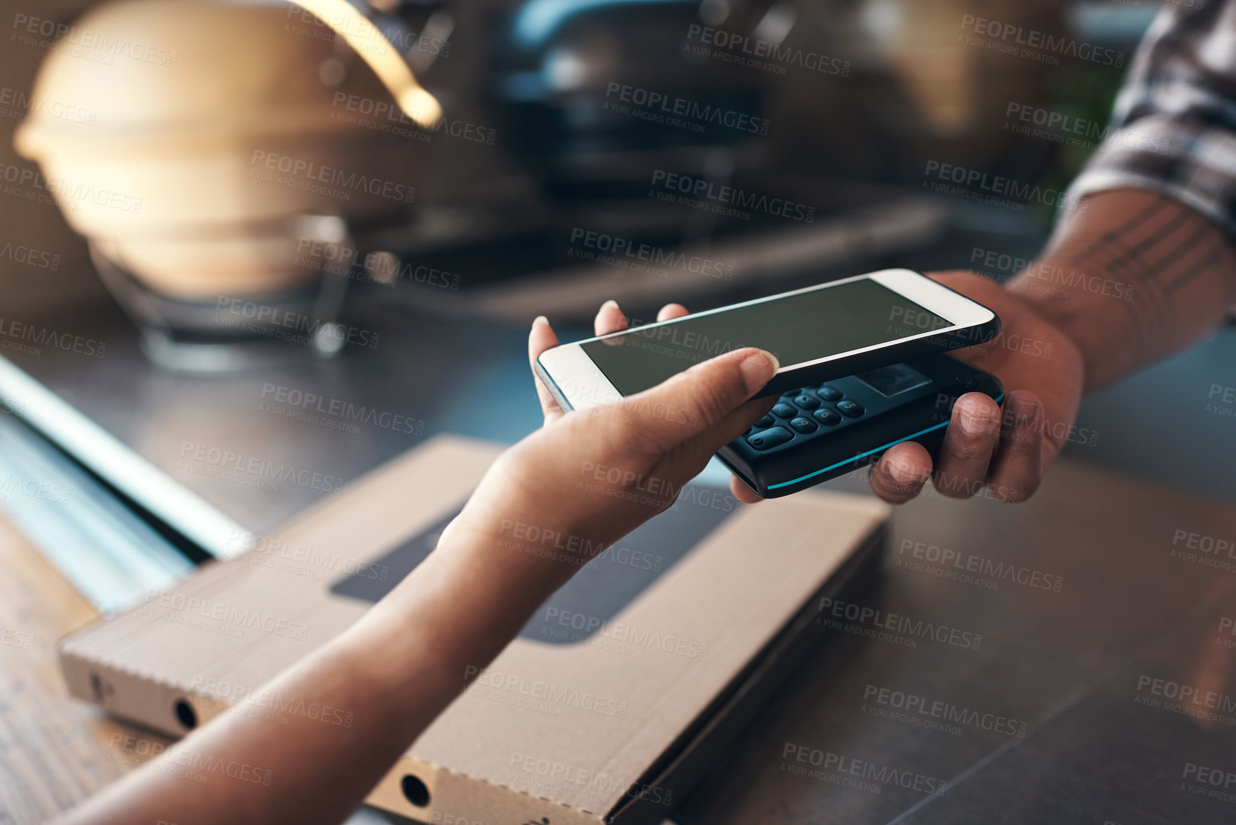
A ruler laid along the white smartphone at (776,329) would read about 0.135 metres.
The image puts the black rubber terminal casing at (850,423) at a depth of 0.336 metres.
